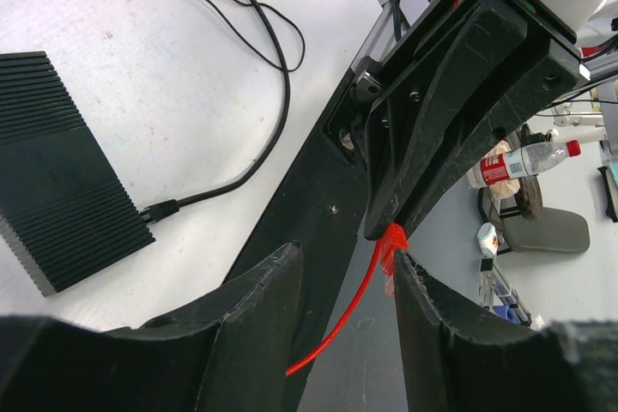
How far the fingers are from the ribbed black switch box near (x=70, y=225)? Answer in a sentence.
The distance separating the ribbed black switch box from the fingertips is 18.9 cm.
